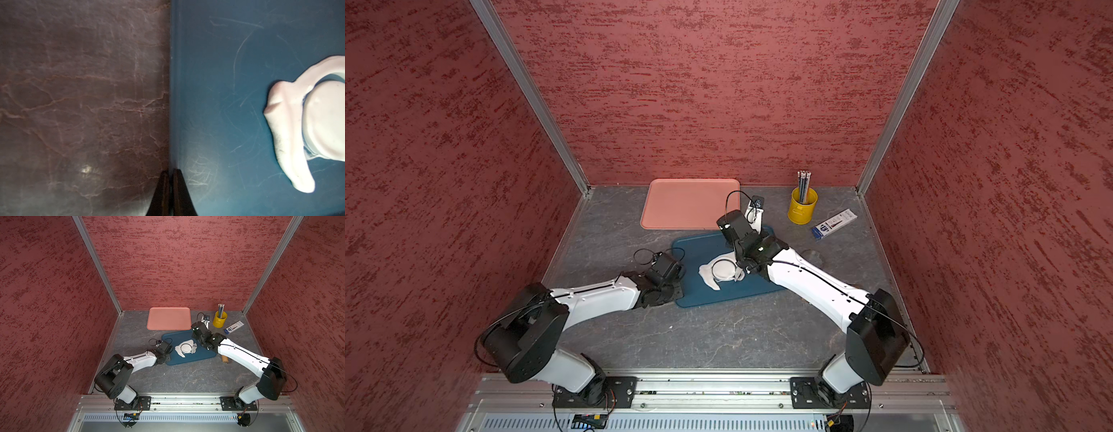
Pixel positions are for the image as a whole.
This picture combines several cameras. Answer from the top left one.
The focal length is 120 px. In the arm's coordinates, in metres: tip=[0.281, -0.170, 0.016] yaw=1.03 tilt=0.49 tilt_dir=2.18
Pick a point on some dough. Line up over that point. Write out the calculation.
Dough: pixel (285, 131)
Spot straight below the gripper: (170, 173)
Gap right in the picture ~ 0.102 m
Gap up in the picture ~ 0.030 m
Picture right, in the arm's axes = (cos(yaw), sin(yaw)) = (cos(1.03), sin(1.03)) = (0.515, 0.857)
Picture up, in the arm's axes = (-sin(yaw), cos(yaw)) = (-0.857, 0.515)
Move = gap right * picture right + gap up * picture up = 0.102 * (0.515, 0.857) + 0.030 * (-0.857, 0.515) = (0.027, 0.103) m
Goal = tip + move = (0.281, -0.170) + (0.027, 0.103) = (0.308, -0.067) m
Distance to move = sqrt(0.027**2 + 0.103**2) = 0.106 m
Lined up to begin with (within 0.02 m)? 0.106 >= 0.02, so no
